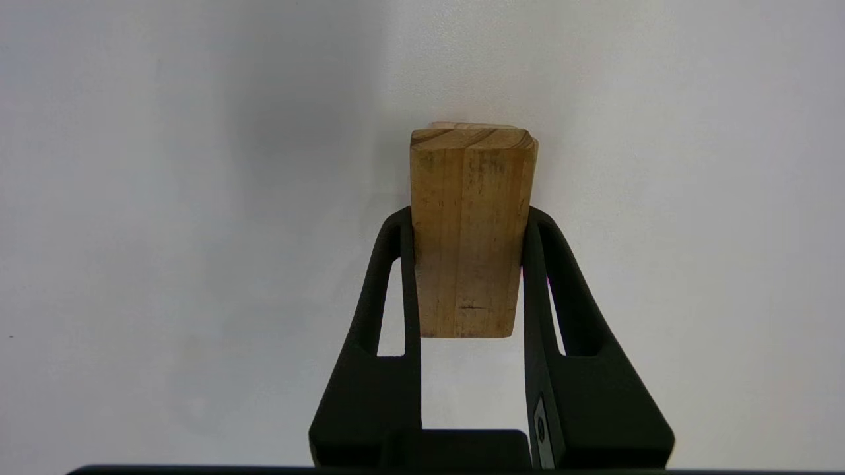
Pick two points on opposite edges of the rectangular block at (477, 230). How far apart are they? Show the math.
Real span ≈ 3.7 cm
Opposite edges: (412, 230), (525, 230)
Apparent span = 525 - 412 = 113 px
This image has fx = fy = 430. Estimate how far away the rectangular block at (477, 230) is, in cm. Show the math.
Depth = focal length × real span / apparent span = 430 × 3.7 / 113 = 14.1 cm
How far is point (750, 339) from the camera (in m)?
0.24
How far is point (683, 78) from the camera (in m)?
0.18
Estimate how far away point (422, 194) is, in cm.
13.6
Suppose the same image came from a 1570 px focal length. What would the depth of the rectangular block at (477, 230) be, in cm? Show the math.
Depth = focal length × real span / apparent span = 1570 × 3.7 / 113 = 51.4 cm
